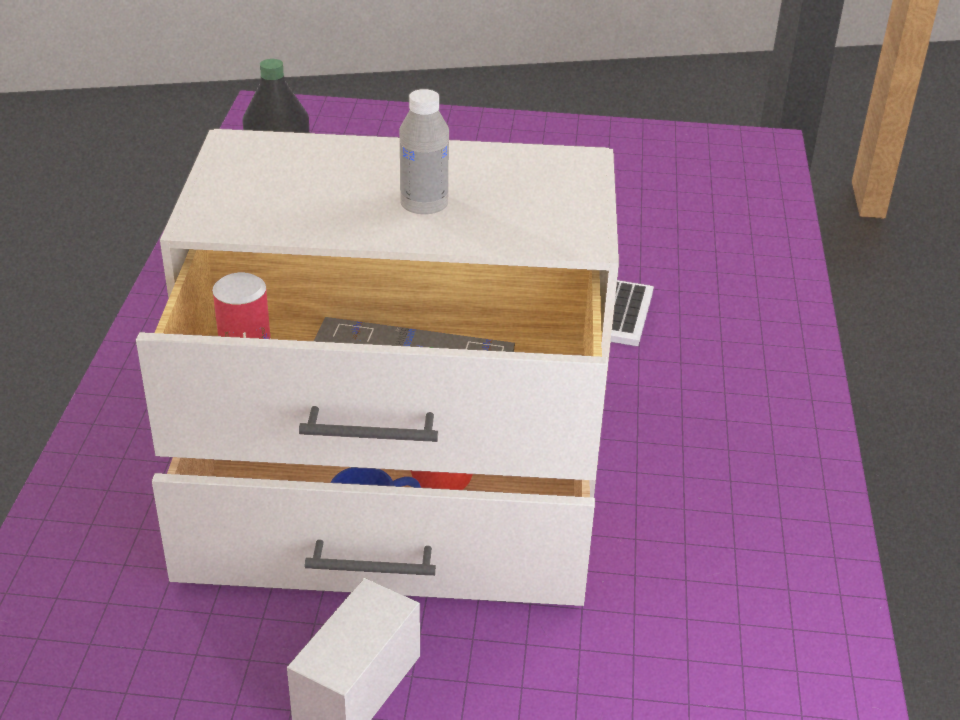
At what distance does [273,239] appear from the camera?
1.359m

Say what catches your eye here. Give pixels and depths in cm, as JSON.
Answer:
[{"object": "box", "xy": [356, 656], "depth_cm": 124.7}]

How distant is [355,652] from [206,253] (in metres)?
0.479

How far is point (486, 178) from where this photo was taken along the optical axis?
146.7cm

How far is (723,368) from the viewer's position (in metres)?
1.741

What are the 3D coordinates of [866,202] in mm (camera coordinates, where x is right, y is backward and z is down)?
(934, -3203, -381)

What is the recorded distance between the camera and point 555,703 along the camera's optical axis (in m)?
1.310

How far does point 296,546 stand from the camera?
136.5cm

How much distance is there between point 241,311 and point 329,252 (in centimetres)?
10.8

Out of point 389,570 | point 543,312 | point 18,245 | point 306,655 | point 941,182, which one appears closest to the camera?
point 306,655

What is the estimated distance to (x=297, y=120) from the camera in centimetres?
174.4

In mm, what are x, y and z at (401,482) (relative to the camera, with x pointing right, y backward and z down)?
(-85, -1439, 133)

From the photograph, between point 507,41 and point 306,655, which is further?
point 507,41

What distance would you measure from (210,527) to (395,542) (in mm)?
190

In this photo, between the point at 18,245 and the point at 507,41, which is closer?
the point at 18,245

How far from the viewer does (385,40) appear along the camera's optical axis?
3.740 m

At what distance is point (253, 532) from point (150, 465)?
0.881ft

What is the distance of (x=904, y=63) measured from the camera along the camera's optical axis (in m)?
2.979
